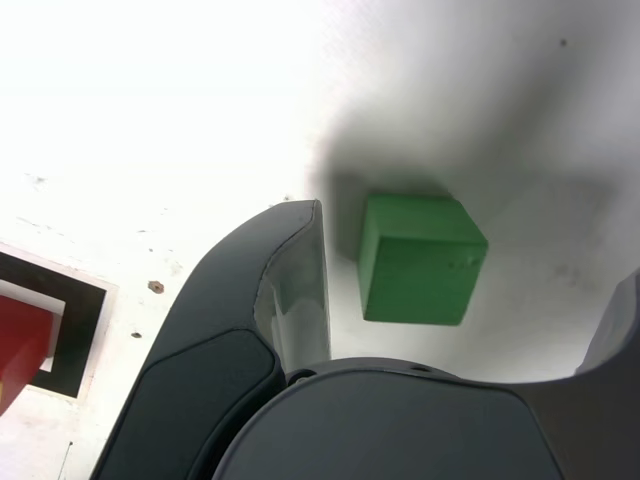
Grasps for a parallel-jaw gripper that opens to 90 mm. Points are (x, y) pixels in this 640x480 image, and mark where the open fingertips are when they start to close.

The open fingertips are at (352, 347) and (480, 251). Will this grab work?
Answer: No

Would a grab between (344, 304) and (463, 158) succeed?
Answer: Yes

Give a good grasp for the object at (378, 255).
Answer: [[343, 295], [482, 177]]

